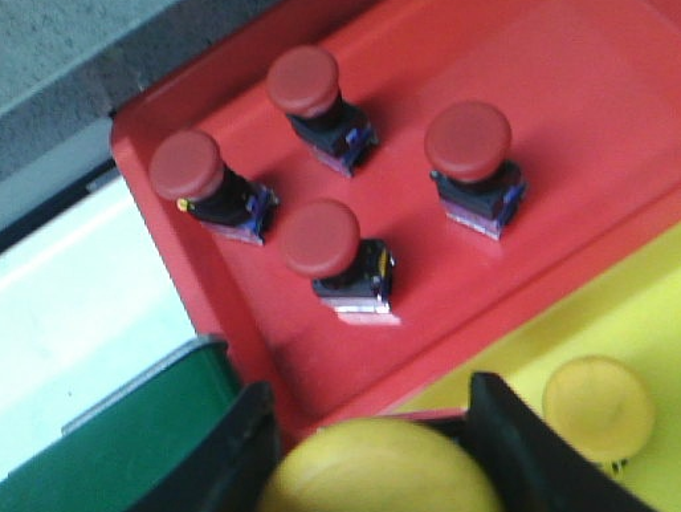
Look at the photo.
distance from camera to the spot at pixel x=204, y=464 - 86 mm.
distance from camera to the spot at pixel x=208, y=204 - 343 mm.
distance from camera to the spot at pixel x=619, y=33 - 359 mm.
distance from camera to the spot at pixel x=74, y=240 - 431 mm.
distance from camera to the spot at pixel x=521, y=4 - 385 mm.
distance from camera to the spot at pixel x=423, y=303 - 339 mm.
